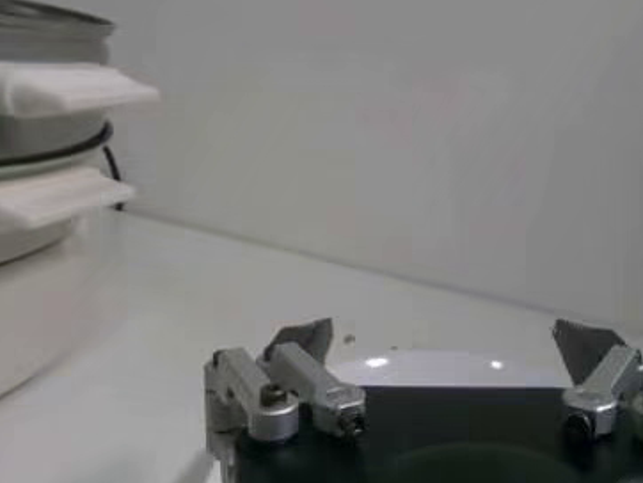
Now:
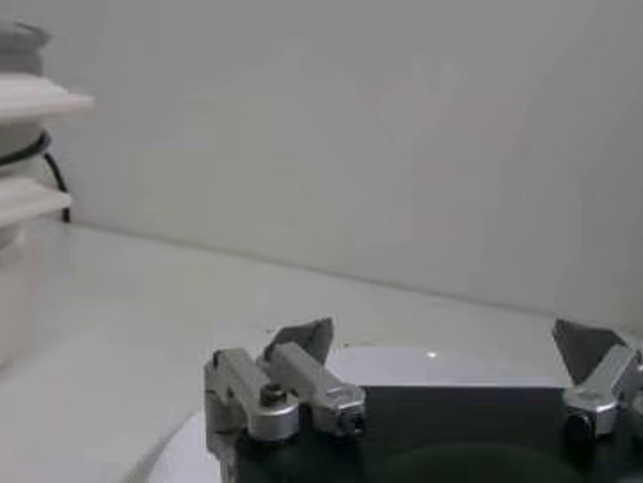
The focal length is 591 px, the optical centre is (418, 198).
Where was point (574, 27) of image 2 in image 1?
[638, 24]
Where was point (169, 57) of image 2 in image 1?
[223, 49]
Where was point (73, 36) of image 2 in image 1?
[130, 27]
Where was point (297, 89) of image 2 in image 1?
[350, 83]
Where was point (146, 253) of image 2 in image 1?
[196, 244]
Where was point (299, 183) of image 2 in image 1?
[348, 178]
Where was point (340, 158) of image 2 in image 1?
[391, 154]
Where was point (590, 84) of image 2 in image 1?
out of view
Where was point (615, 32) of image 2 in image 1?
out of view
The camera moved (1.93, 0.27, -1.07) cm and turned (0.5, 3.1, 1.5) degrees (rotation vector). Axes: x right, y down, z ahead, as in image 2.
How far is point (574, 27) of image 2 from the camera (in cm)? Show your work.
Match in image 1: (638, 24)
Lens distortion: small
Corrected for the turn = (638, 24) rotated by (-0.5, -3.1, -1.5) degrees = (597, 28)
Parallax in x = 597 − 574 = 23 px
Pixels from centre = 597 − 418 = 179 px
Depth = (focal length × move right − pixels from centre × move ahead) / parallax = (591 × 1.93 − 179 × (-1.07)) / 23 = (1140.63 − (-191.53)) / 23 = 1332.16 / 23 = 57.9 cm
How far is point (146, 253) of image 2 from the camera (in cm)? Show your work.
Match in image 1: (196, 244)
Lens distortion: small
Corrected for the turn = (196, 244) rotated by (-0.5, -3.1, -1.5) degrees = (160, 257)
Parallax in x = 160 − 146 = 14 px
Pixels from centre = 160 − 418 = -258 px
Depth = (focal length × move right − pixels from centre × move ahead) / parallax = (591 × 1.93 − (-258) × (-1.07)) / 14 = (1140.63 − 276.06) / 14 = 864.57 / 14 = 61.8 cm
